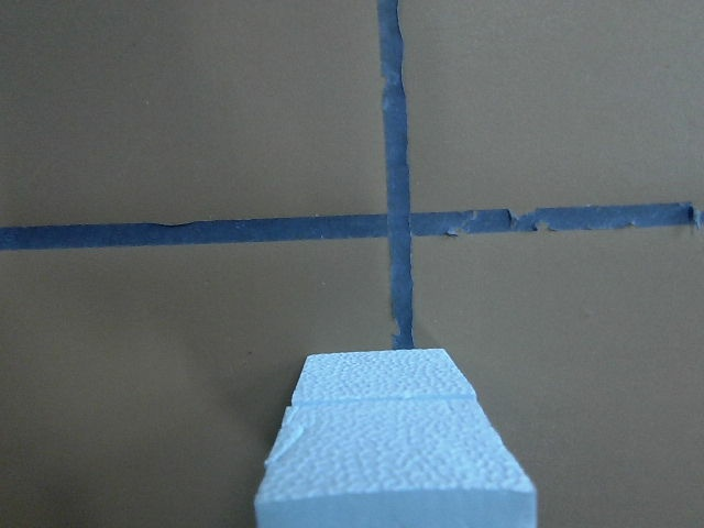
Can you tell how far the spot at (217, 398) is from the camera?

8.8 in

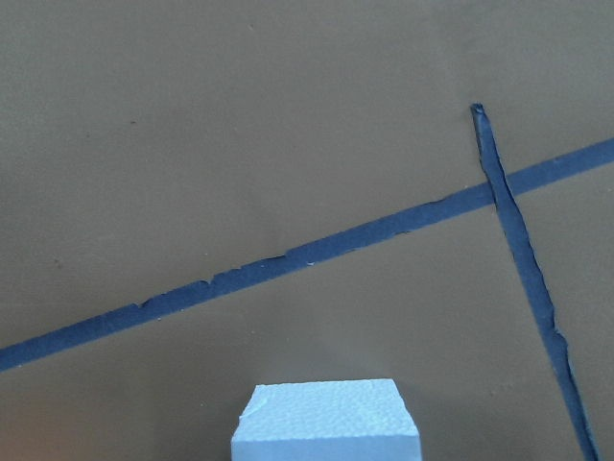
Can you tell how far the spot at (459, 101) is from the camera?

7.7 in

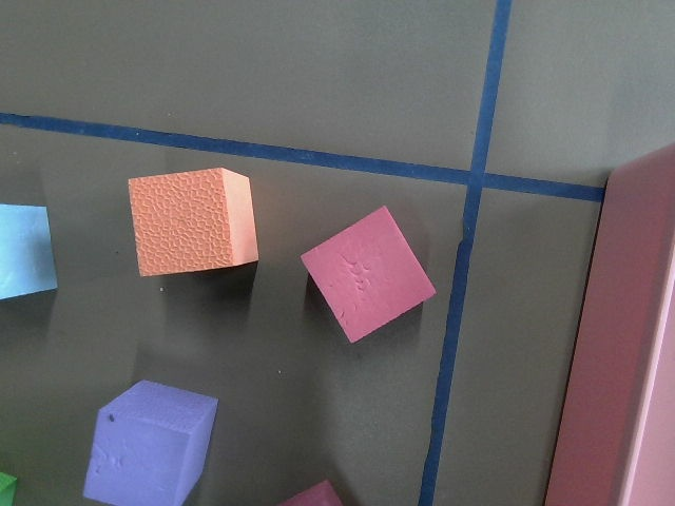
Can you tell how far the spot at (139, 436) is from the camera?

12.0 in

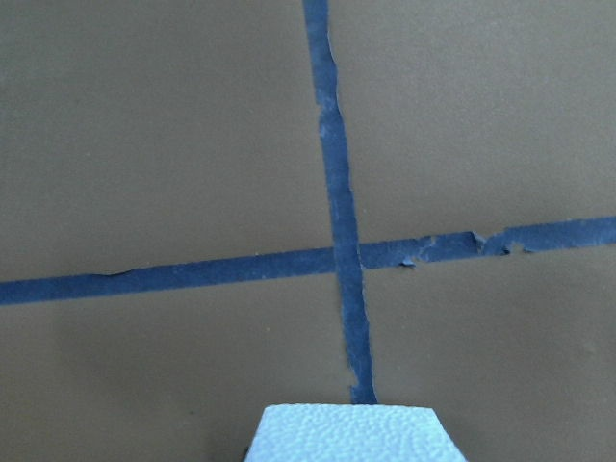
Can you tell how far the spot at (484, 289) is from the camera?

6.4 in

